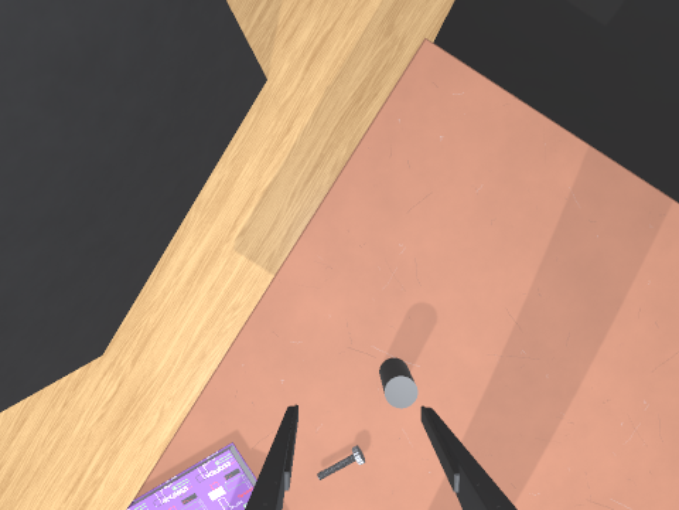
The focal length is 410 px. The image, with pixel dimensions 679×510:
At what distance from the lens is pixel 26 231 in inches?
22.36

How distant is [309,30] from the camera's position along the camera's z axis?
1.080m

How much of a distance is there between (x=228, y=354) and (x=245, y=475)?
0.131 metres

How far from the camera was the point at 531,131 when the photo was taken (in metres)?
0.424

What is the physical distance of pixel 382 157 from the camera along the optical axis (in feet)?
1.399

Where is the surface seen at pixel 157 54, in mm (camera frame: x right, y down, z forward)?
(-279, -306, 611)

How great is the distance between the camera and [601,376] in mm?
445

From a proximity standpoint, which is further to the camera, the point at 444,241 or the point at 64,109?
the point at 64,109

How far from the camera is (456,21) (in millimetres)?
726

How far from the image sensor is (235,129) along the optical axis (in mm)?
1086

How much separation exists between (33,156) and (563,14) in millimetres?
731

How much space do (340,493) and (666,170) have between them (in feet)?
2.642

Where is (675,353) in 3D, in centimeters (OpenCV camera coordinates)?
(35.3, 10.4, 44.3)

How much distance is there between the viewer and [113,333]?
3.725 feet

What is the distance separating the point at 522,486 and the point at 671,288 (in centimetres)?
26.4
